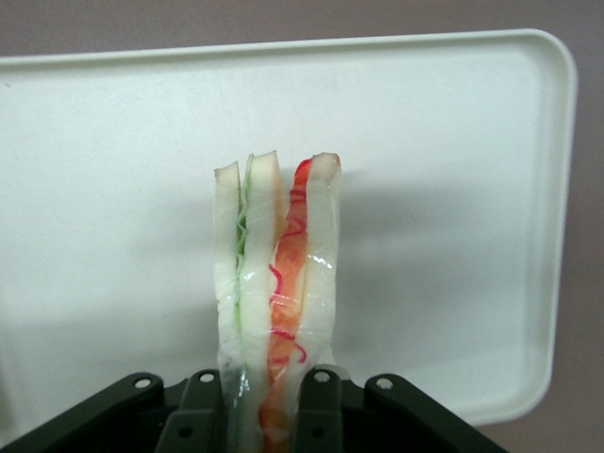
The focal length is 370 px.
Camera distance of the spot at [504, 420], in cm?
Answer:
28.1
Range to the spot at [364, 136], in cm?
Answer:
22.2
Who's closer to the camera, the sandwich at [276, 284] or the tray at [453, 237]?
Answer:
sandwich
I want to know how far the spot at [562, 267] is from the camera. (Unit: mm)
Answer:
259
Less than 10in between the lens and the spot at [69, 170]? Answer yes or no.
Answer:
Yes
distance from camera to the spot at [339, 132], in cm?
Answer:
22.0
